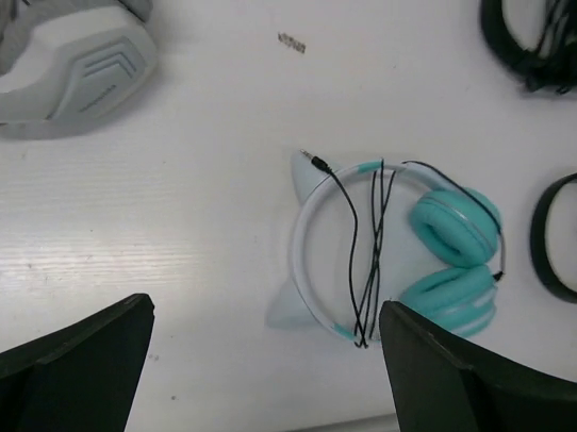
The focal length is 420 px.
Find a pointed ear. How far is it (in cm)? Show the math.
Position in the image: (289, 313)
Endpoints: (266, 322), (303, 301)
Size in pixels = √((303 - 266)² + (322 - 301)²) = 43 px
Physical size ≈ 4.1 cm
Depth = focal length × physical size / size in pixels = 420 × 4.1 / 43 = 40.0 cm
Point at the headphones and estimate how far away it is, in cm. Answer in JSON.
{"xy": [64, 61], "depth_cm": 29.6}
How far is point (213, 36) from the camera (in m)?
0.407
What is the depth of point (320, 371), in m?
0.404
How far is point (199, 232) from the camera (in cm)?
39.0
